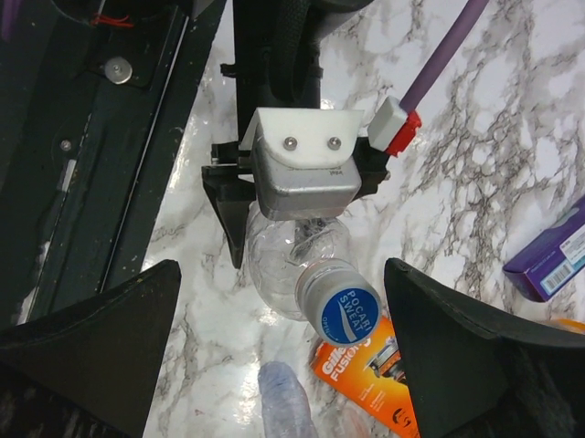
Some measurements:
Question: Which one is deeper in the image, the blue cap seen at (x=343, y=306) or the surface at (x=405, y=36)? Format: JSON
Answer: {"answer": "surface at (x=405, y=36)"}

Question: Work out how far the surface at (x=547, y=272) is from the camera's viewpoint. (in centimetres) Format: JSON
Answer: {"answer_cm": 43.1}

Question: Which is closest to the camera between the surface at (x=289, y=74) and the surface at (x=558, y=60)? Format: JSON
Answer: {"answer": "surface at (x=289, y=74)"}

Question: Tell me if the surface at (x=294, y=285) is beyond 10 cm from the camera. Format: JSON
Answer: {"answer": true}

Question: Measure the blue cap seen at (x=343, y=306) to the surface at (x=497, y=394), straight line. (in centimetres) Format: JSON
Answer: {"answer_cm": 7.9}

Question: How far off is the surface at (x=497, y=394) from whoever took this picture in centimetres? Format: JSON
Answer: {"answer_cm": 6.6}

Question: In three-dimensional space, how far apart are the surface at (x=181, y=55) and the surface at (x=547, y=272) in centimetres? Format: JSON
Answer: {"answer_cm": 50.8}

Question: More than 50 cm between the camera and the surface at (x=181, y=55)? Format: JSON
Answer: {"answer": false}

